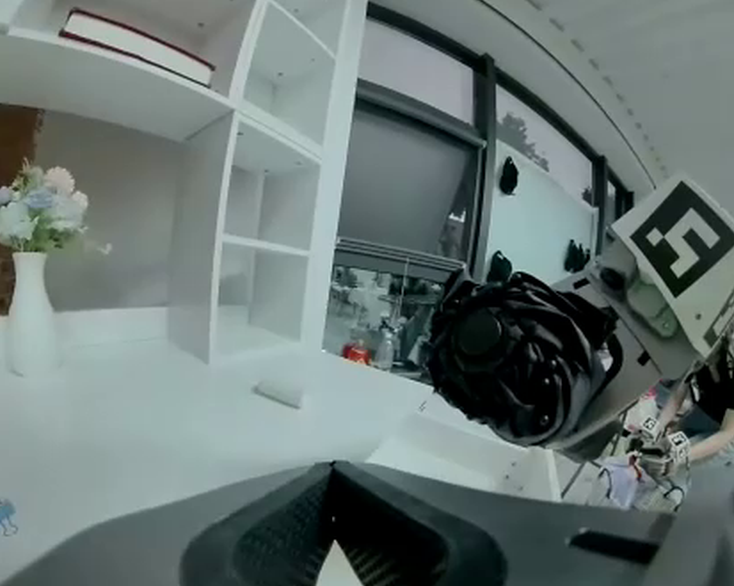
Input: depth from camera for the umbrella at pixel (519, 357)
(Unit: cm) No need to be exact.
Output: It's roughly 10 cm from the lens.
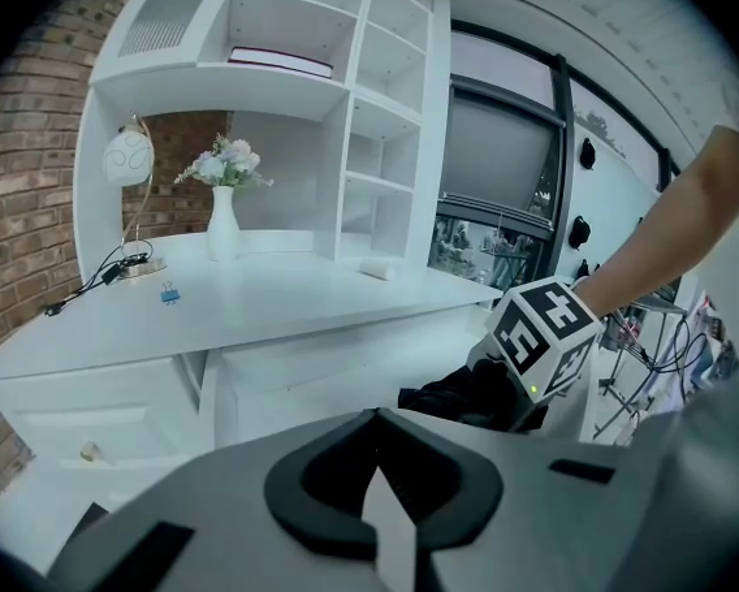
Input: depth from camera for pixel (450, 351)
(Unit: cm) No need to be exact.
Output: It's roughly 39 cm from the lens.
